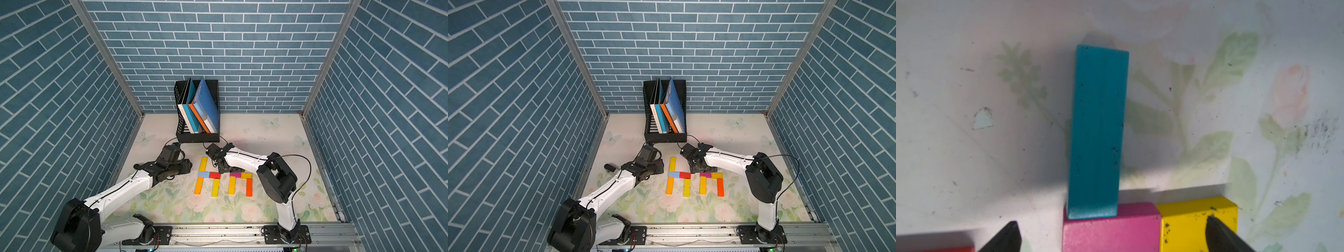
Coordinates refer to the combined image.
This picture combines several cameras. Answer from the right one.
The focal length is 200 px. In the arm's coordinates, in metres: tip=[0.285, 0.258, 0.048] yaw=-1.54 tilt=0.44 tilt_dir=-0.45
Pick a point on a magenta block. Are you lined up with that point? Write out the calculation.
Magenta block: at (1110, 237)
Where the gripper would land: (1099, 201)
Error right in the picture ≈ 0.007 m
Error up in the picture ≈ -0.022 m
Picture right, in the arm's axes = (cos(yaw), sin(yaw)) = (cos(-1.54), sin(-1.54)) = (0.031, -1.000)
Picture up, in the arm's axes = (-sin(yaw), cos(yaw)) = (1.000, 0.031)
Move = error right · picture right + error up · picture up = 0.007 · (0.031, -1.000) + (-0.022) · (1.000, 0.031) = (-0.022, -0.008) m
Goal = tip + move = (0.285, 0.258) + (-0.022, -0.008) = (0.263, 0.250) m
Length of the move = √((-0.022)² + (-0.008)²) = 0.023 m
Lined up (within 0.02 m)? 0.023 ≥ 0.02, so no
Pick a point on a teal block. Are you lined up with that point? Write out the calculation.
Teal block: at (1097, 127)
Where the gripper would land: (1099, 201)
Error right in the picture ≈ -0.001 m
Error up in the picture ≈ 0.039 m
Picture right, in the arm's axes = (cos(yaw), sin(yaw)) = (cos(-1.54), sin(-1.54)) = (0.031, -1.000)
Picture up, in the arm's axes = (-sin(yaw), cos(yaw)) = (1.000, 0.031)
Move = error right · picture right + error up · picture up = -0.001 · (0.031, -1.000) + 0.039 · (1.000, 0.031) = (0.039, 0.002) m
Goal = tip + move = (0.285, 0.258) + (0.039, 0.002) = (0.324, 0.260) m
Length of the move = √(0.039² + 0.002²) = 0.039 m
Lined up (within 0.02 m)? 0.039 ≥ 0.02, so no
